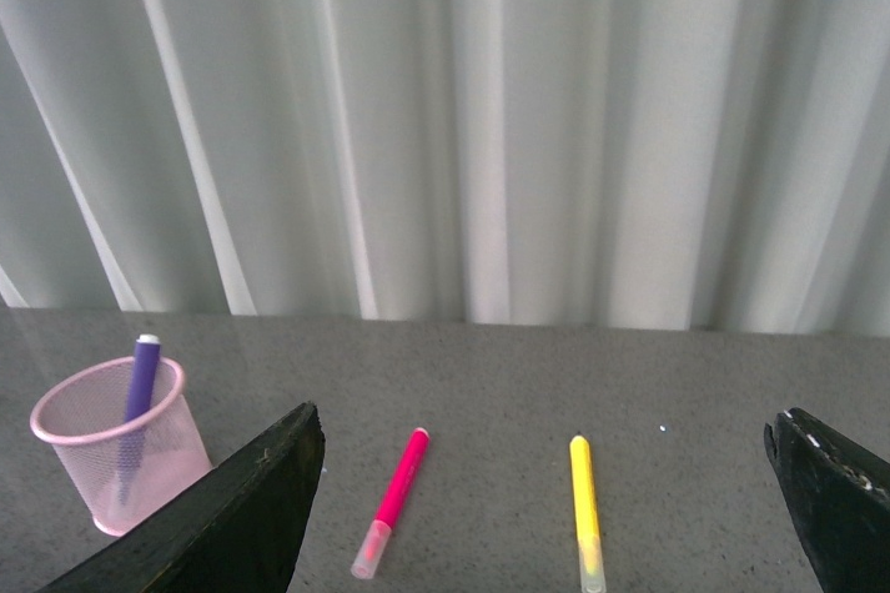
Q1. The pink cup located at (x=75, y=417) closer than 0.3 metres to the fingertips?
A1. No.

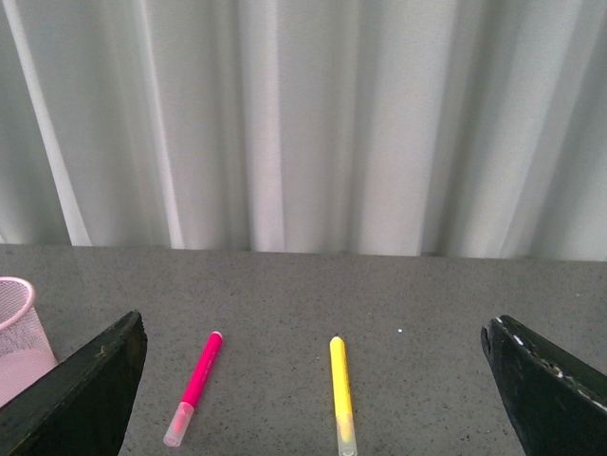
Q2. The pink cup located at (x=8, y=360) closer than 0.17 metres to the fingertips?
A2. No.

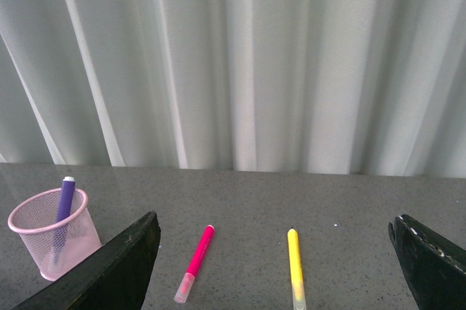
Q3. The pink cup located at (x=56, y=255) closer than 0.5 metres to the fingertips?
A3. Yes.

